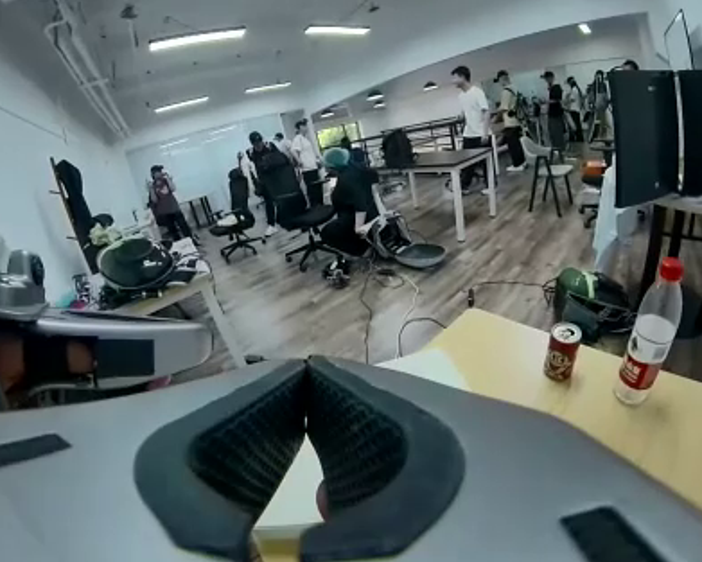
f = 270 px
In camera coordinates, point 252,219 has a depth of 11 feet.
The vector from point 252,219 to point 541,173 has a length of 12 feet.
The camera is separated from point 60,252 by 5 feet.
